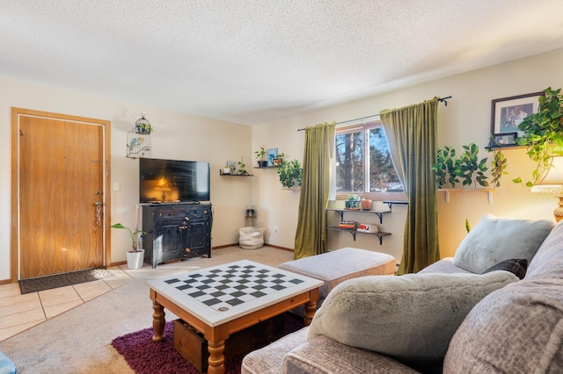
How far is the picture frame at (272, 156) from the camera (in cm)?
547.7
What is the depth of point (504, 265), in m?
1.293
